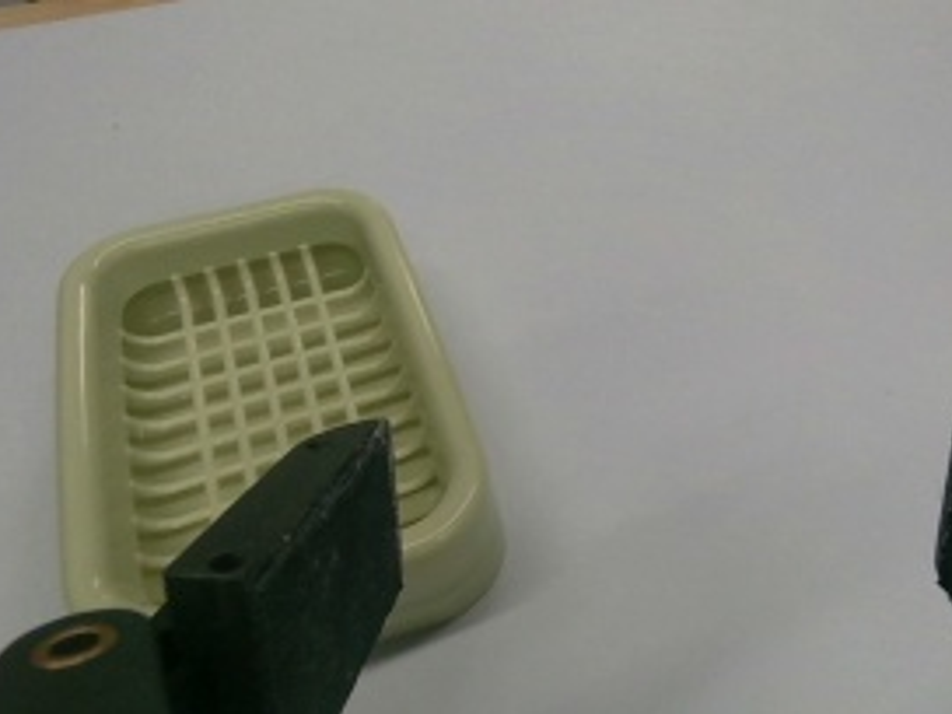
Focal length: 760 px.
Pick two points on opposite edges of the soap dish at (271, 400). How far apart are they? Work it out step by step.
Real size: about 9.1 cm
Edges: (56, 424), (465, 411)
Size in the image = sqrt((465 - 56)^2 + (424 - 411)^2) = 409 px
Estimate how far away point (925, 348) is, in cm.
23.1
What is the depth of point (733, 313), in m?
0.24
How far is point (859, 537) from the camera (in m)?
0.19
